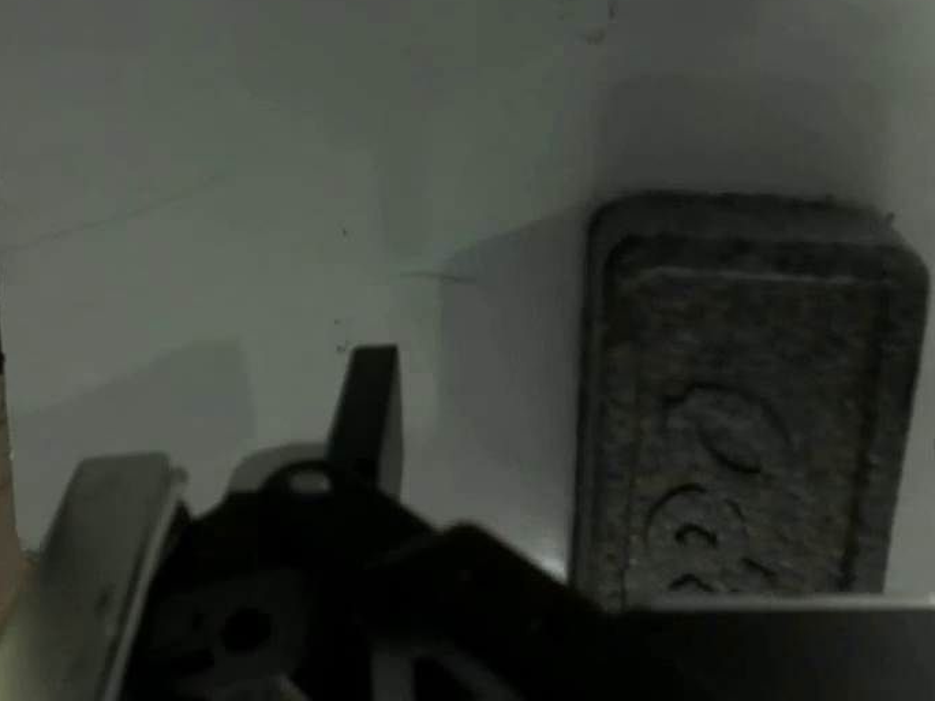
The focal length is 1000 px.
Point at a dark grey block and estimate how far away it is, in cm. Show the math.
Pixel: (751, 396)
Edge pixels: (578, 396), (909, 413)
Size in the image = sqrt((909 - 578)**2 + (413 - 396)**2) = 331 px
True size ~ 5.5 cm
Depth = focal length * true size / size in the image = 1000 * 5.5 / 331 = 16.6 cm
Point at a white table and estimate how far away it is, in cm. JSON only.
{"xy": [172, 84], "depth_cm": 18.2}
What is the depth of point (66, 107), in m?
0.185
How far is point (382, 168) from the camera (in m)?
0.182
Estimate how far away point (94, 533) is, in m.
0.101
